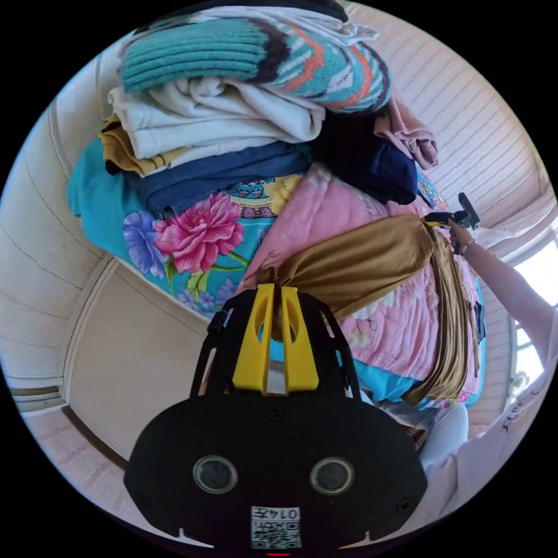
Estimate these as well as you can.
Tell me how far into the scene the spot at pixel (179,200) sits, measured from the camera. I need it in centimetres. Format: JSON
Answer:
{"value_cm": 16.0}
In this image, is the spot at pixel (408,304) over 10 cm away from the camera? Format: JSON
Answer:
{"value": true}
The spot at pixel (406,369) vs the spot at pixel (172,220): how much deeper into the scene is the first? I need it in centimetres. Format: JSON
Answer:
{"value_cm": 5.3}
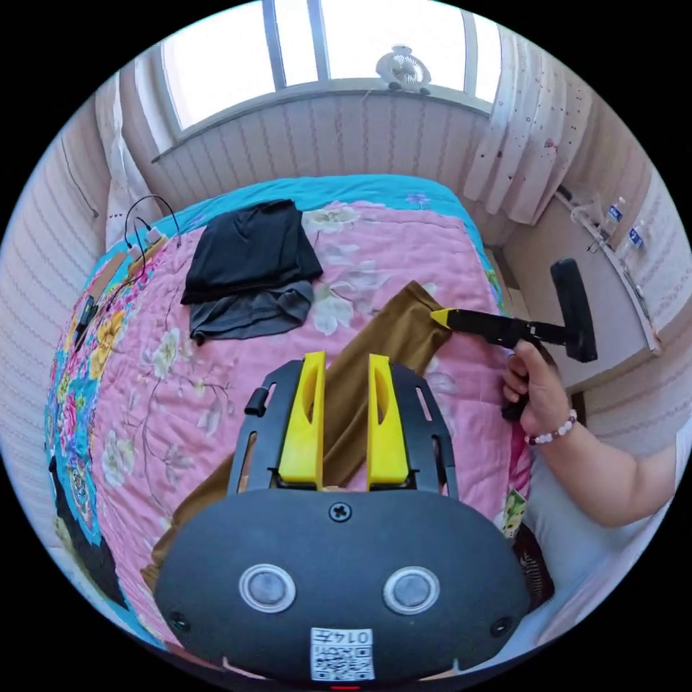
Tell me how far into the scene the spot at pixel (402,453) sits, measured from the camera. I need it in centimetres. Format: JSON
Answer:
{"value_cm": 6.7}
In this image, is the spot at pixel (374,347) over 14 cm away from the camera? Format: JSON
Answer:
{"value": true}
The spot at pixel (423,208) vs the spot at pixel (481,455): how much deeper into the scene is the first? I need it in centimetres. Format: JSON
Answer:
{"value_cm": 19.9}
